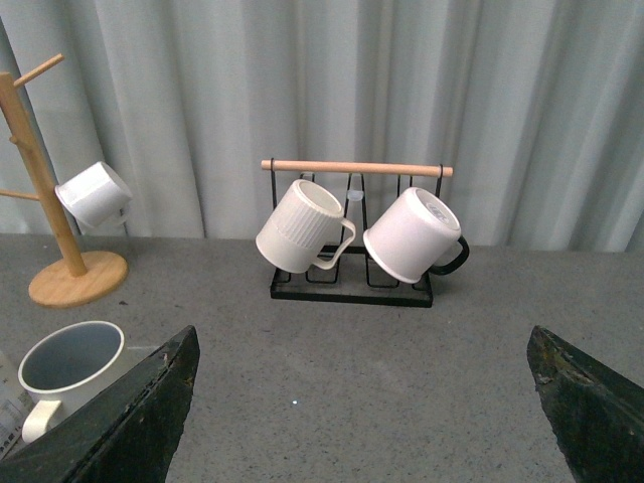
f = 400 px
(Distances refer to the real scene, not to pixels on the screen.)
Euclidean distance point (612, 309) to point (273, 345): 46 centimetres.
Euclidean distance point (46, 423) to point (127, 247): 42 centimetres.
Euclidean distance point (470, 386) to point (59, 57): 60 centimetres.
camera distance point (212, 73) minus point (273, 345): 9 centimetres.
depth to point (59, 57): 47 centimetres.
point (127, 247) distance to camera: 69 centimetres.
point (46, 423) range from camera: 30 centimetres.
